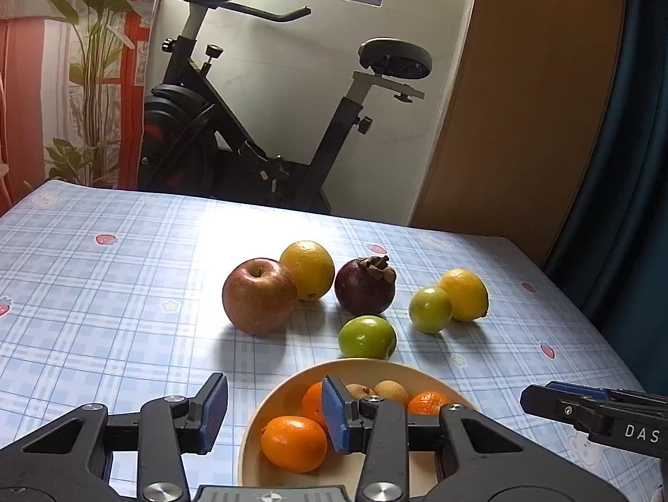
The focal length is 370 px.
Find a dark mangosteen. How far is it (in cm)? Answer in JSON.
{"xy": [365, 285], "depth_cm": 33.5}
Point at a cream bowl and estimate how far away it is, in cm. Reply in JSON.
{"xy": [355, 368], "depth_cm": 27.0}
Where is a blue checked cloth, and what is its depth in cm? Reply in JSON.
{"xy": [81, 279], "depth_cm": 32.8}
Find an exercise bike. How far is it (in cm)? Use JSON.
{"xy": [223, 115], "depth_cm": 102.1}
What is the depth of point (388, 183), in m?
1.220
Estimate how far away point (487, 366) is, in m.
0.329
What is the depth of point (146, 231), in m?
0.421
